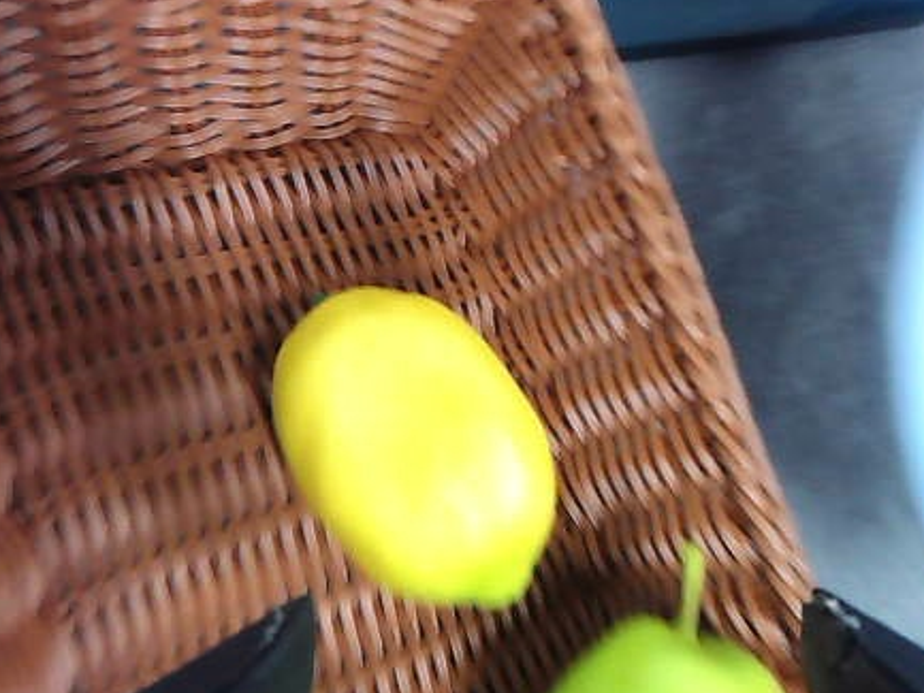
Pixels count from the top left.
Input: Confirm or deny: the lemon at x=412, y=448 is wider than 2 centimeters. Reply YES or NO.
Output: YES
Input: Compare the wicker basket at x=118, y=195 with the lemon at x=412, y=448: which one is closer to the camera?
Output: The lemon
